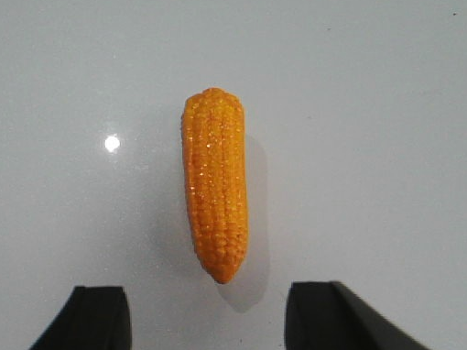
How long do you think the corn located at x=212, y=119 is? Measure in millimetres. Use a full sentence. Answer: In real life, the corn located at x=212, y=119 is about 135 mm long.
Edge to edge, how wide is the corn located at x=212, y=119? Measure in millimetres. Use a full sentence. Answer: A gripper closing on the corn located at x=212, y=119 needs an opening of about 39 mm.
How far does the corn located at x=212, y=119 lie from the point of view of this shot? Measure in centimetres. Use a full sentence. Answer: In camera coordinates, the corn located at x=212, y=119 has a depth of 30.8 cm.
